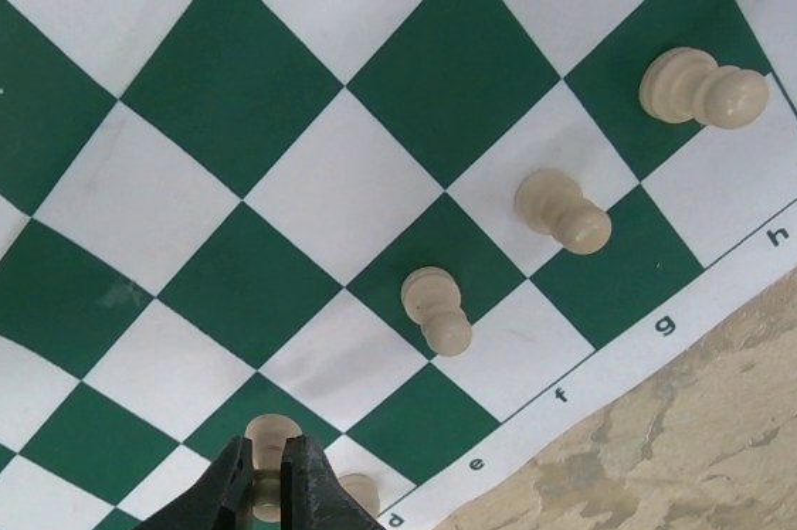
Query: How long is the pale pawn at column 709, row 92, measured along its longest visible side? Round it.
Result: Roughly 3 cm.
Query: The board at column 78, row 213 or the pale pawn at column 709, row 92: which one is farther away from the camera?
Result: The board.
